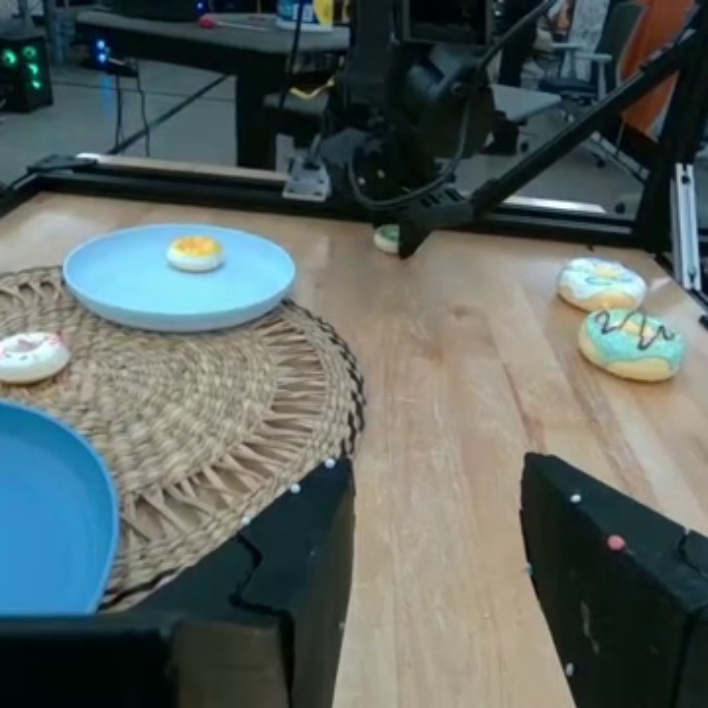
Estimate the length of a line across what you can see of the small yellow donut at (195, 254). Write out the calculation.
Actual span ≈ 4.5 cm
Edge pixels: (168, 253), (221, 253)
Span in pixels = 221 - 168 = 53 px
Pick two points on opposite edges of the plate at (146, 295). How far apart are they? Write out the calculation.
Actual span ≈ 17.8 cm
Edge pixels: (65, 278), (294, 278)
Span in pixels = 294 - 65 = 229 px
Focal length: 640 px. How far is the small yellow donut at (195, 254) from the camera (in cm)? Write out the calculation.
Depth = focal length · actual span / span in pixels = 640 · 4.5 / 53 = 54.3 cm
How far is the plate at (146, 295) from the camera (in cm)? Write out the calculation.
Depth = focal length · actual span / span in pixels = 640 · 17.8 / 229 = 49.7 cm
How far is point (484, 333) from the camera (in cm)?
53.4
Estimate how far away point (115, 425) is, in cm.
37.5
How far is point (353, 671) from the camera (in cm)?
26.5
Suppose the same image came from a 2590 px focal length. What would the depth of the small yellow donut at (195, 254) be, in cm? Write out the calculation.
Depth = focal length · actual span / span in pixels = 2590 · 4.5 / 53 = 219.9 cm
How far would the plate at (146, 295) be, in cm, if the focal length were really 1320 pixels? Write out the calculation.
Depth = focal length · actual span / span in pixels = 1320 · 17.8 / 229 = 102.6 cm
